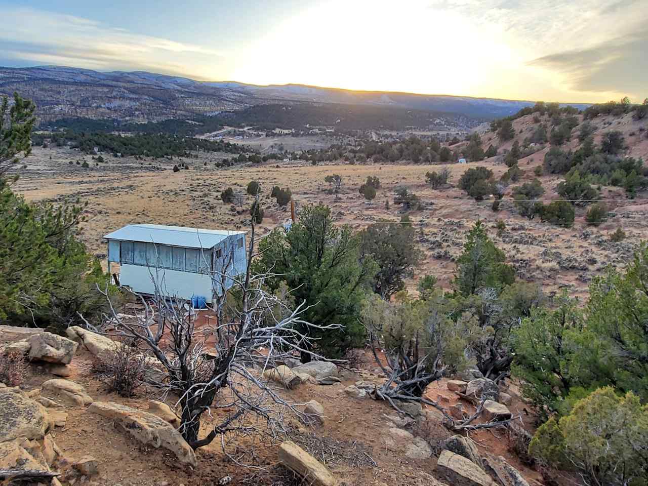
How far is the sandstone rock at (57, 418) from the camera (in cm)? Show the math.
Endpoints: (48, 414), (68, 414)
Real size: about 23.9 cm
Apparent size = 68 - 48 = 20 px
Focal length: about 420 px
Distance from the camera = focal length * real size / apparent size = 420 * 23.9 / 20 = 501.9 cm
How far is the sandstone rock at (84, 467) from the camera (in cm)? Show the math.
Endpoints: (70, 465), (98, 465)
Real size: about 27.8 cm
Apparent size = 98 - 70 = 28 px
Distance from the camera = focal length * real size / apparent size = 420 * 27.8 / 28 = 417.0 cm
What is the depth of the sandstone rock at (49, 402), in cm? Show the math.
Endpoints: (36, 397), (59, 407)
Real size: about 32.1 cm
Apparent size = sqrt((59 - 36)^2 + (407 - 397)^2) = 25 px
Distance from the camera = focal length * real size / apparent size = 420 * 32.1 / 25 = 539.3 cm
